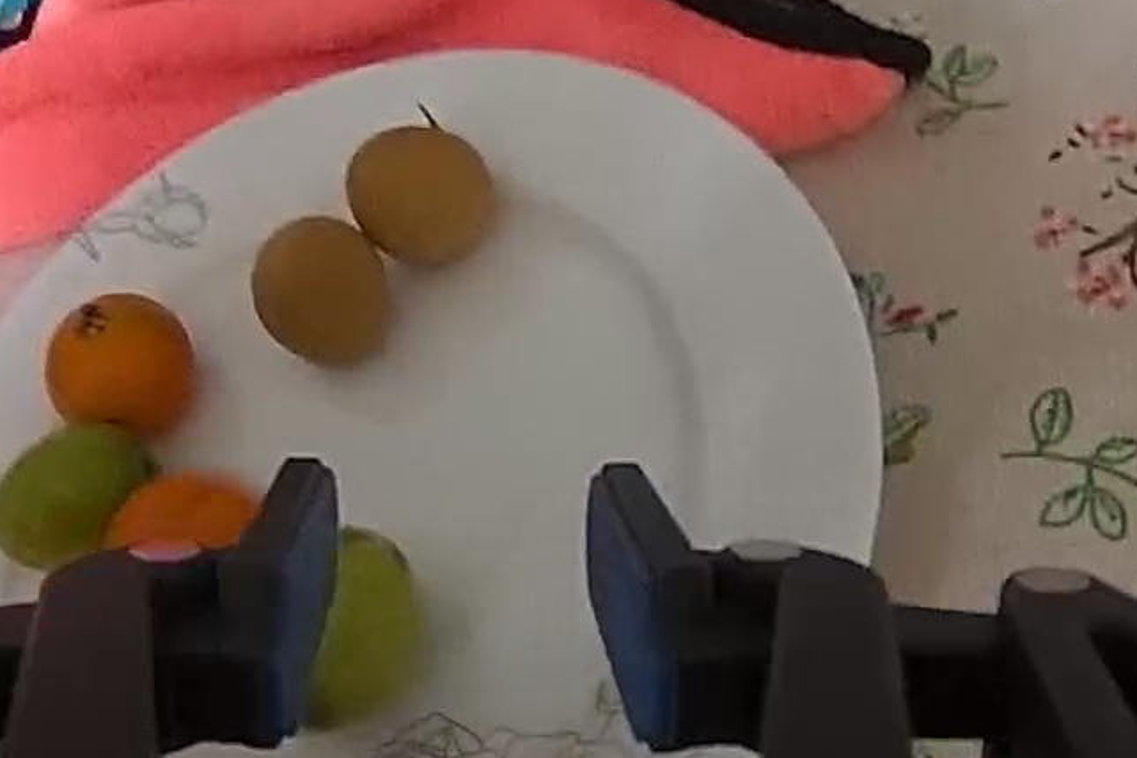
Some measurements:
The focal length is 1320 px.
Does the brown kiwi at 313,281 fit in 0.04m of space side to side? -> Yes.
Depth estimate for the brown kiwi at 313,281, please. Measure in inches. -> Approx. 10in.
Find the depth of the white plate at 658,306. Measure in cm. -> Approx. 23cm.
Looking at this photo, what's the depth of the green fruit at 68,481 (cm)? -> Approx. 24cm.
